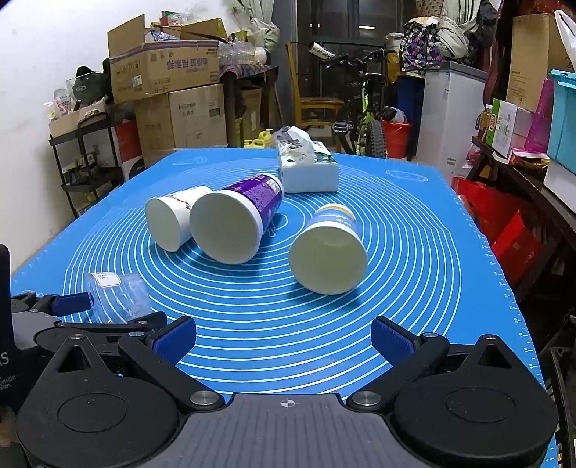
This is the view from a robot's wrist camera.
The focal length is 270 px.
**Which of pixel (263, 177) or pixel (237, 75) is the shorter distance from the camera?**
Pixel (263, 177).

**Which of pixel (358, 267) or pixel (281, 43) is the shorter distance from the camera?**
Pixel (358, 267).

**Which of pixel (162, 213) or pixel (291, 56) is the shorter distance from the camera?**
Pixel (162, 213).

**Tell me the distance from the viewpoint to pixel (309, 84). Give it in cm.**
271.9 centimetres.

